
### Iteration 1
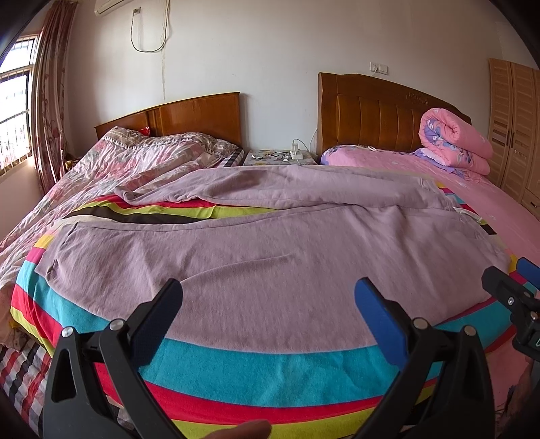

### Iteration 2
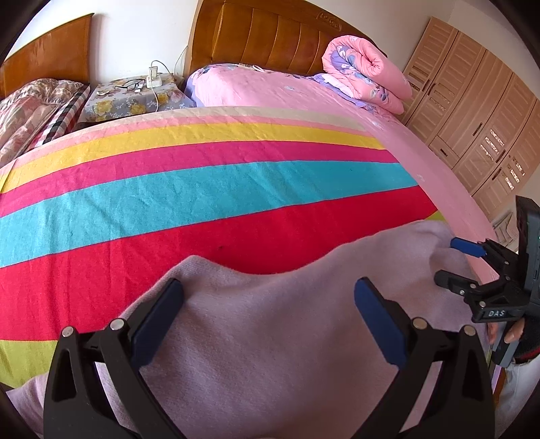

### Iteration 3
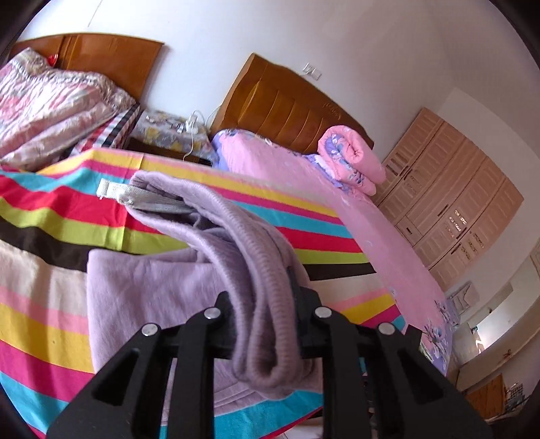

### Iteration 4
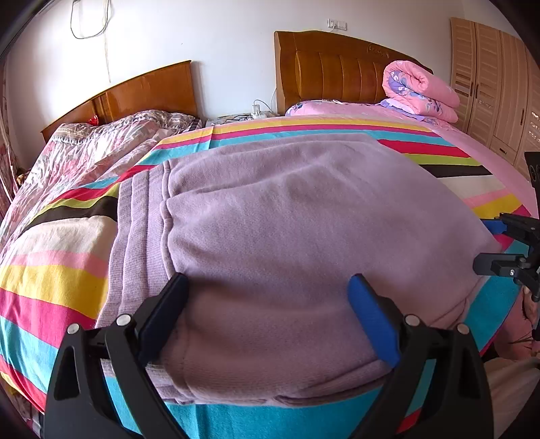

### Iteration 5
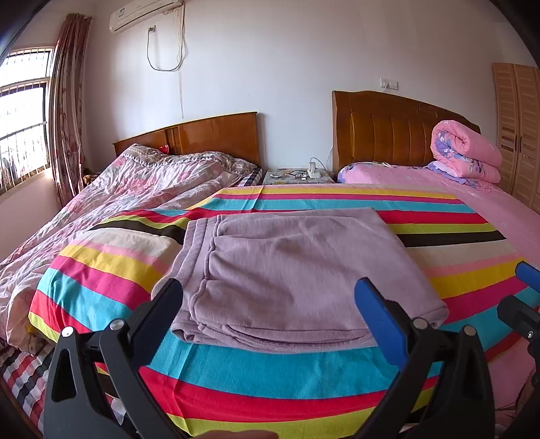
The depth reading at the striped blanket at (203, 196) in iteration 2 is 168 mm.
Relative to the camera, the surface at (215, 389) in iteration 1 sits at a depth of 133 mm.
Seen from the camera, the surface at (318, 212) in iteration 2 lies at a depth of 196 mm.
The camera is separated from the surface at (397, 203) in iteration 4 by 145 mm.
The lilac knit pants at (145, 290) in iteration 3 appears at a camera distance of 194 mm.
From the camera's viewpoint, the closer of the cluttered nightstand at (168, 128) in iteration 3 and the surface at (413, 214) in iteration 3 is the cluttered nightstand at (168, 128) in iteration 3.
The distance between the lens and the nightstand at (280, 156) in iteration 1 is 1433 mm.
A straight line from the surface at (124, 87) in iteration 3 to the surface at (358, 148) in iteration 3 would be 1778 mm long.
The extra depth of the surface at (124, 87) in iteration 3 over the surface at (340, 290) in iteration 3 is 464 mm.
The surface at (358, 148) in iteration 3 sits 1437 mm from the camera.
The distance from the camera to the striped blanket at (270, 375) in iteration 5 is 162 mm.
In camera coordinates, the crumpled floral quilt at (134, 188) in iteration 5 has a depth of 1292 mm.
